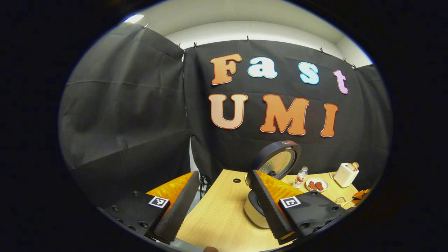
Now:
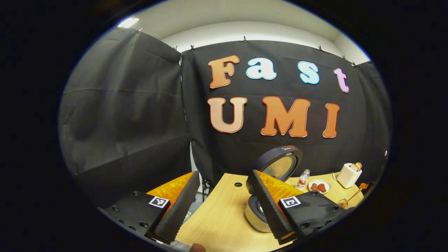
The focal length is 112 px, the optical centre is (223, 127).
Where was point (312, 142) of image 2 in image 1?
[309, 141]
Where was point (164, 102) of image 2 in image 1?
[166, 96]
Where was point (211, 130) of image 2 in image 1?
[211, 125]
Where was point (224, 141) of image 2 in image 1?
[223, 137]
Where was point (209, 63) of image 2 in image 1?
[211, 61]
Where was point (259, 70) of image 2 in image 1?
[261, 69]
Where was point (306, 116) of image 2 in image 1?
[305, 115]
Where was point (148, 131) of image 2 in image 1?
[149, 125]
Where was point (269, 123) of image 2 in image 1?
[268, 121]
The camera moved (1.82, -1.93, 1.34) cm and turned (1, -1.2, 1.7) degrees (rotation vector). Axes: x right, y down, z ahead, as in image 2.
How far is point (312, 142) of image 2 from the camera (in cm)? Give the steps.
Match in image 1: (309, 141)
Lens distortion: too large to triangulate
Estimated depth ≈ 66.7 cm
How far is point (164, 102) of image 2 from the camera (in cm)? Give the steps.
Match in image 1: (166, 96)
Lens distortion: too large to triangulate
Estimated depth ≈ 73.2 cm
